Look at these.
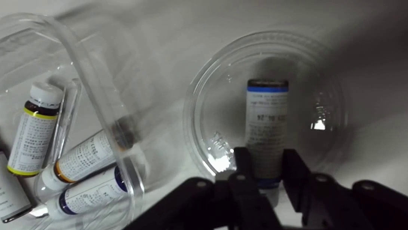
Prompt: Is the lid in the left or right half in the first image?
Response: left

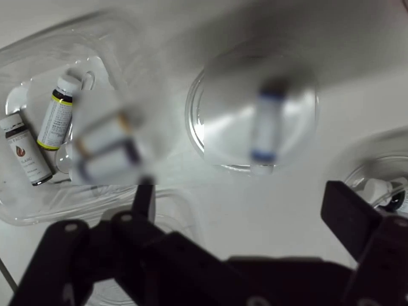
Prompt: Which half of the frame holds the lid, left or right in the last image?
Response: left

